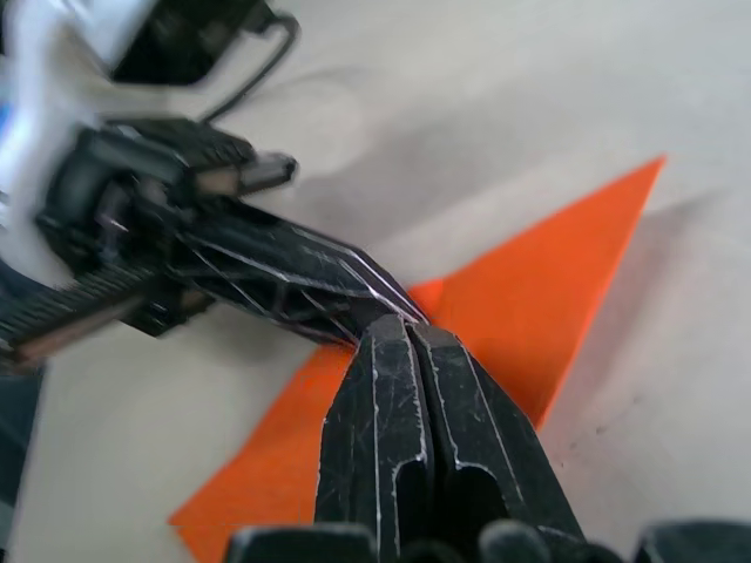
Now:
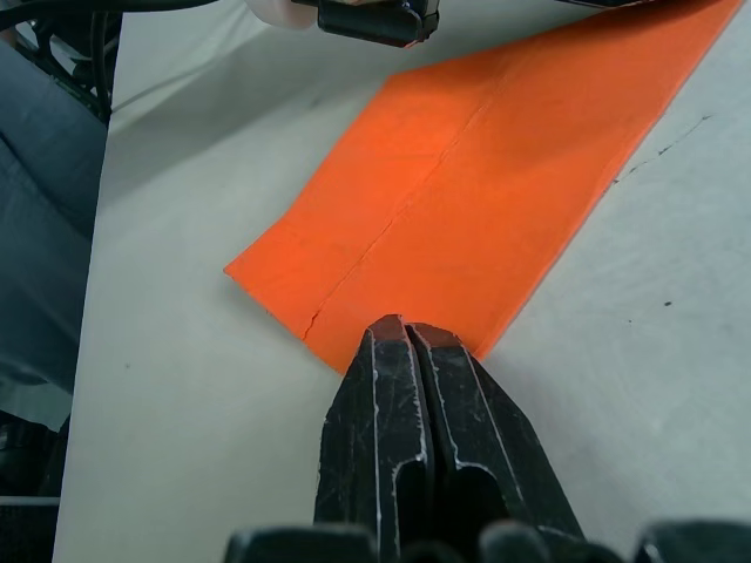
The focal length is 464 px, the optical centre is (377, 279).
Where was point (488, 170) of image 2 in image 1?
hidden
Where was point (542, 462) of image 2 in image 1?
on the gripper
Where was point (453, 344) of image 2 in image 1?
on the gripper
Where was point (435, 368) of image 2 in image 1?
on the gripper
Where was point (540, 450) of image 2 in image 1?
on the gripper
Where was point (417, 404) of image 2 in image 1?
on the gripper
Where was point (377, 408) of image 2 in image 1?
on the gripper
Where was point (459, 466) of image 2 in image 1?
on the gripper
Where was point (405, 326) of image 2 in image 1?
on the gripper
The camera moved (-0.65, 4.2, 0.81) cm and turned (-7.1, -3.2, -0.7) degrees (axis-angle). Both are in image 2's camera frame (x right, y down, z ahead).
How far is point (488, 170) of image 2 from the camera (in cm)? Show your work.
Match in image 1: hidden, so can't triangulate
Estimated depth ~ 11.6 cm
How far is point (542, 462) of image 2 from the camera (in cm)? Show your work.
Match in image 1: it moves with the camera, so can't triangulate
Estimated depth ~ 6.2 cm
